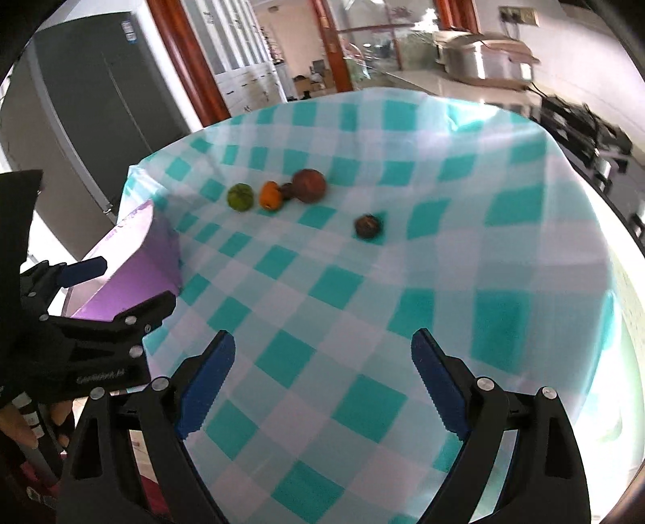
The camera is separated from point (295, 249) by 38.8 cm.
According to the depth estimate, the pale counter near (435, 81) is 66.5 cm from the camera.
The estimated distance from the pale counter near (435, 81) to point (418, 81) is 7.1 cm.
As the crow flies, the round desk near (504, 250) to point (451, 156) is 22.6 cm.
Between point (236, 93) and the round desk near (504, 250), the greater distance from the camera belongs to point (236, 93).
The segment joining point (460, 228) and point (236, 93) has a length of 192.6 cm.
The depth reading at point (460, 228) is 20.7 cm.
